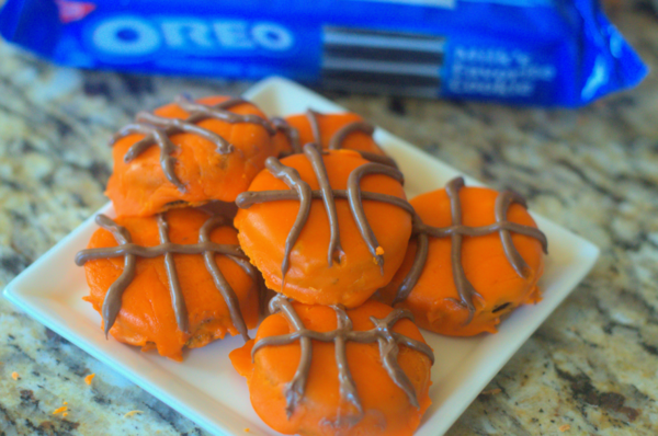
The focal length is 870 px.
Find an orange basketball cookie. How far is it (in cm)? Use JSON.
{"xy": [170, 280], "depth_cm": 23.4}
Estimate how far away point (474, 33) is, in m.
0.318
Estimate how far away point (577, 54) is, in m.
0.319
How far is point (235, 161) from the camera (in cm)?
24.1
